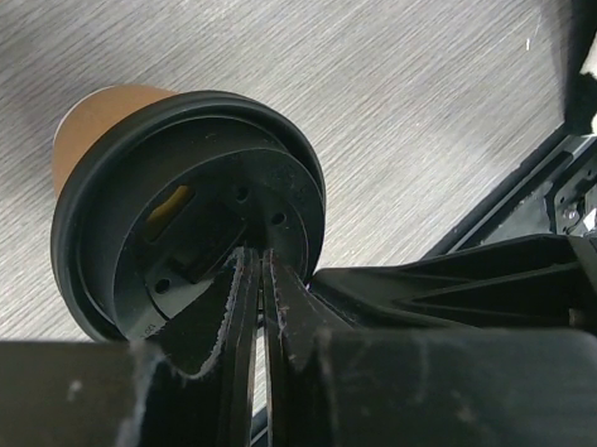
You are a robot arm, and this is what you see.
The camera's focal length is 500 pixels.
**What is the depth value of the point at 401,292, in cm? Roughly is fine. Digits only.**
15

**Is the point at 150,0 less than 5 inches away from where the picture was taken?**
no

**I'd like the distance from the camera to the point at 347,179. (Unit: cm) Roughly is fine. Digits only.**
31

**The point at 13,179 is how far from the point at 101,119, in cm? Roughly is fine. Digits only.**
7

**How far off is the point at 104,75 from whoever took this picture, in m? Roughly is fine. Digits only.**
0.20

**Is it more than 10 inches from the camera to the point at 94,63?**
no

